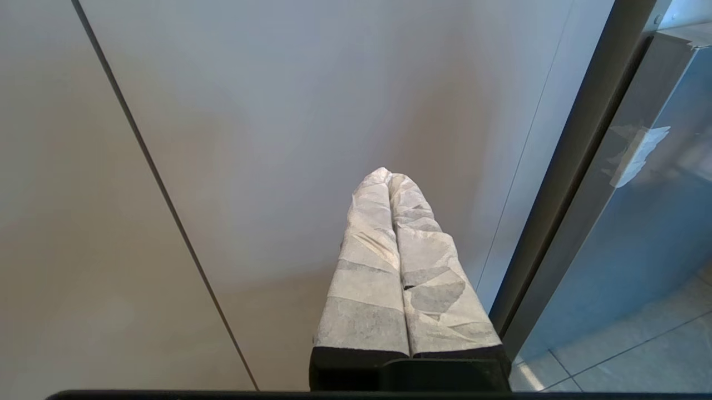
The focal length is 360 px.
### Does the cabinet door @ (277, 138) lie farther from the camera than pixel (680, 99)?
no

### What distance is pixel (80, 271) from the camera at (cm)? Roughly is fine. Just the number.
39

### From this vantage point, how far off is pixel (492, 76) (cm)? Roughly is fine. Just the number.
40

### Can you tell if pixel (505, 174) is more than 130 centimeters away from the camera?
no

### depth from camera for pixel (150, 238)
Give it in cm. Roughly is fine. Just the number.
39

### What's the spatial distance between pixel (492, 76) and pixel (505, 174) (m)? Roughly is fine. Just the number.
0.19

